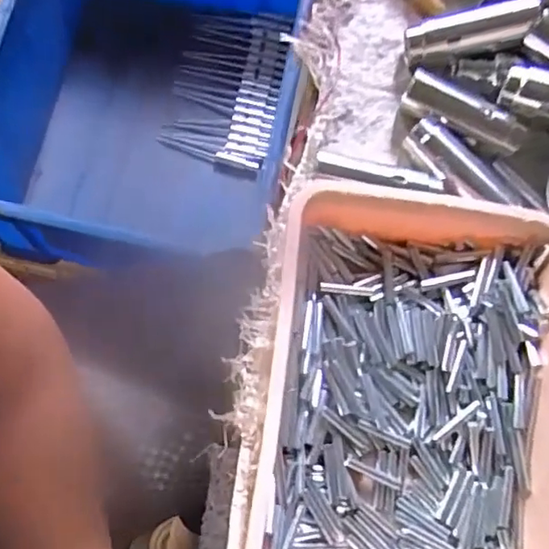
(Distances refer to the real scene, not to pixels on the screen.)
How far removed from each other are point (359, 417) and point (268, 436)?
2.15 inches

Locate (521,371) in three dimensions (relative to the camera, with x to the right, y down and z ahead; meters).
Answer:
(0.121, 0.048, 0.277)

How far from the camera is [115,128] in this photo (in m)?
0.679

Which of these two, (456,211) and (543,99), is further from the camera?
(543,99)

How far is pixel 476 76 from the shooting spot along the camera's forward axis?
0.343m

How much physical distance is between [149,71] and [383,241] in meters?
0.500

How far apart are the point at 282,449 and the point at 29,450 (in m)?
0.168

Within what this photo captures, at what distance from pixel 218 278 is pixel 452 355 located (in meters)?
0.410

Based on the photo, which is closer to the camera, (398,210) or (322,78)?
(398,210)

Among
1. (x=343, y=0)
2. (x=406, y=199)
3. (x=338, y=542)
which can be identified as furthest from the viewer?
(x=343, y=0)

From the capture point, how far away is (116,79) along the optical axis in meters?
0.697

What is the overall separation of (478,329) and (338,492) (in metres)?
0.109

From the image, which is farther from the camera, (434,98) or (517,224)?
(434,98)

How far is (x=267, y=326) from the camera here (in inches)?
11.64

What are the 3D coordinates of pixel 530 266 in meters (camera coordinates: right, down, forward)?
(0.129, -0.003, 0.293)

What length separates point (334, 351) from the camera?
279mm

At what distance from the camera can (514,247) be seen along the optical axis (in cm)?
29.7

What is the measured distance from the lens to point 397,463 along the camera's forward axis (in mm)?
273

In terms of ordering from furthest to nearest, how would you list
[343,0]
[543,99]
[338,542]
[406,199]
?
[343,0], [543,99], [406,199], [338,542]

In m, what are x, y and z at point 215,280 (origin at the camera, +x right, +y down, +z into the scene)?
(-0.070, 0.009, 0.658)

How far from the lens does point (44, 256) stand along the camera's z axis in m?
0.596

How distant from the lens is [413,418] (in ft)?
0.918

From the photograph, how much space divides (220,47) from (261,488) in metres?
0.608
